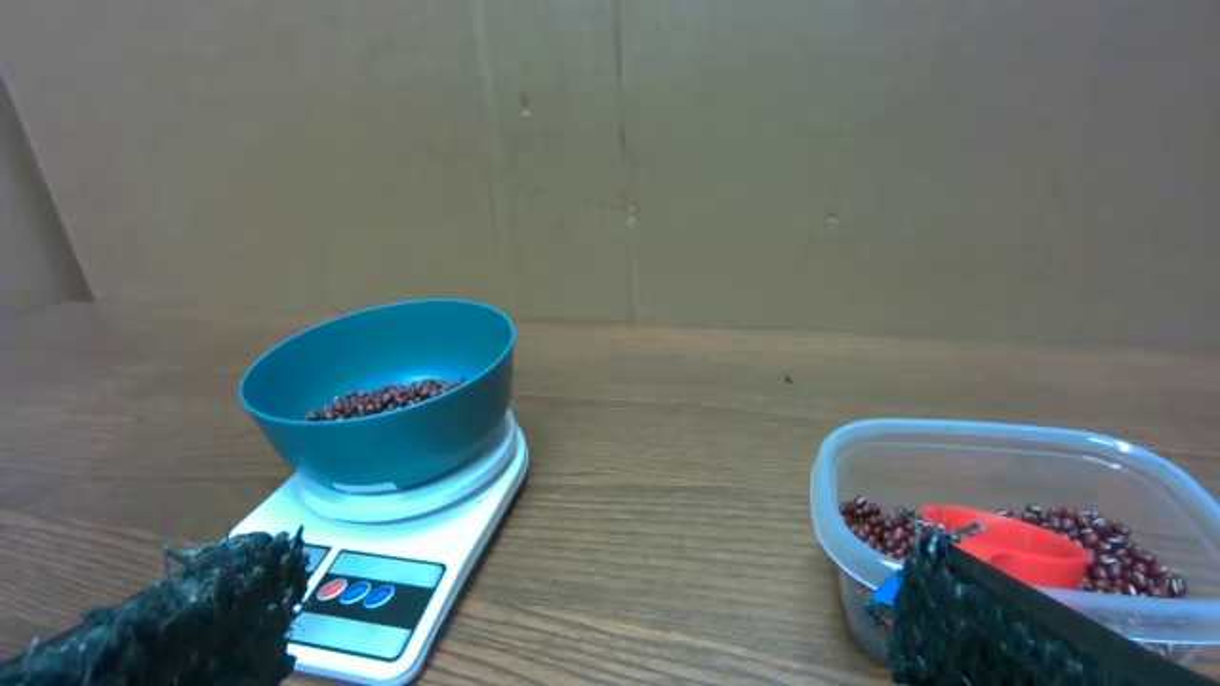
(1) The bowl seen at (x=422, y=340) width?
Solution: approx. 139 millimetres
